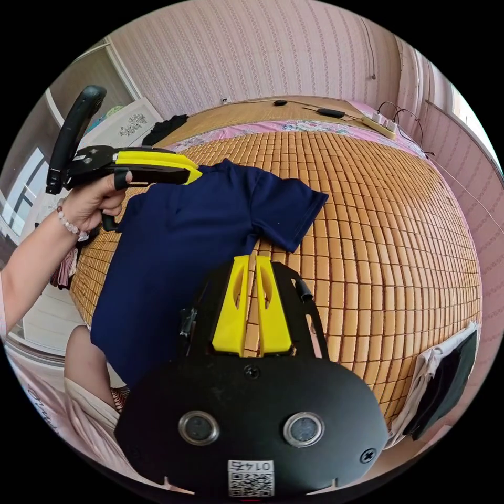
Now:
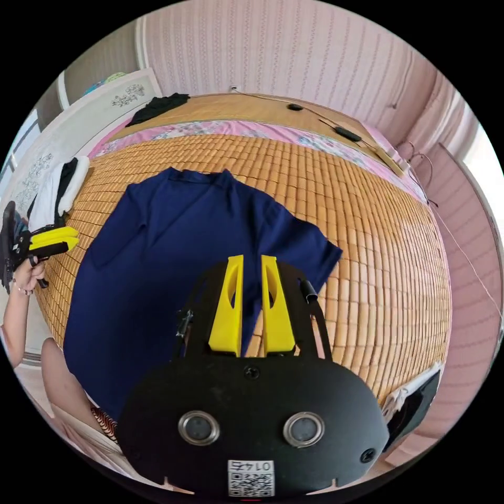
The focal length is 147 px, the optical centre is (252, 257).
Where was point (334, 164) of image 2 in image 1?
[316, 138]
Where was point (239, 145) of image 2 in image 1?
[232, 144]
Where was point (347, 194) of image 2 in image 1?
[329, 157]
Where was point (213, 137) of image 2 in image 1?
[211, 143]
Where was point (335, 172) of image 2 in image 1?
[316, 144]
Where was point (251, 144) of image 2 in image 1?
[242, 141]
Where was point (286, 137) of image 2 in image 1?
[272, 128]
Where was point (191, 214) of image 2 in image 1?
[198, 196]
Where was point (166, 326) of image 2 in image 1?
[178, 274]
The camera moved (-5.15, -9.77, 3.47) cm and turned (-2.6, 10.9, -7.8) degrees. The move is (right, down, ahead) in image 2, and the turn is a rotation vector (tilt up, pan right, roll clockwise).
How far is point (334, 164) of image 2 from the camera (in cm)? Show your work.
In image 1: (316, 138)
Lens distortion: too large to triangulate
Depth ≈ 32.9 cm
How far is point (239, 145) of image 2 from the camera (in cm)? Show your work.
In image 1: (232, 144)
Lens distortion: too large to triangulate
Depth ≈ 34.5 cm
